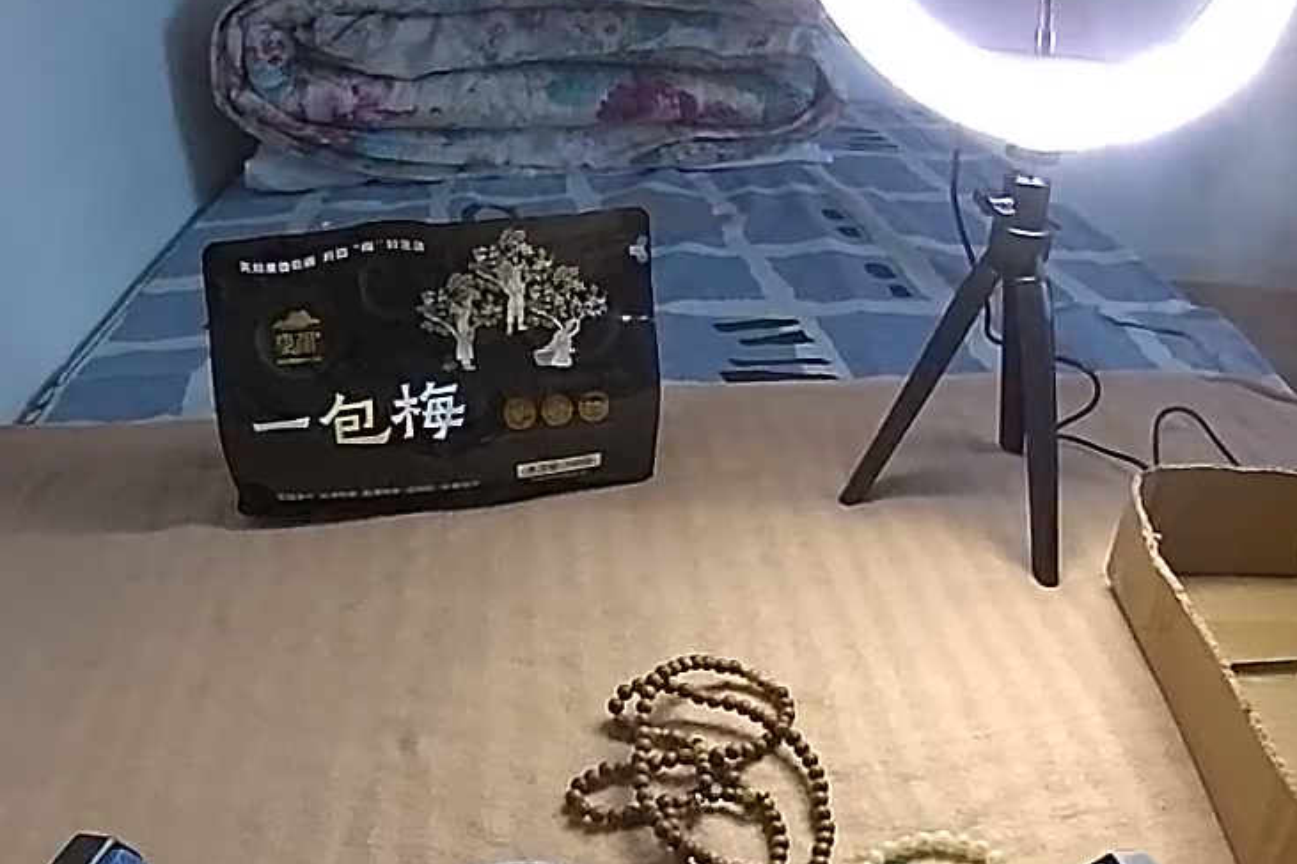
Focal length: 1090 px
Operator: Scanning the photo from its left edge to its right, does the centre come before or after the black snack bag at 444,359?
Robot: after
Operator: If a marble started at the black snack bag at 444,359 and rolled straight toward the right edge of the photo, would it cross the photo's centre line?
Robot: yes
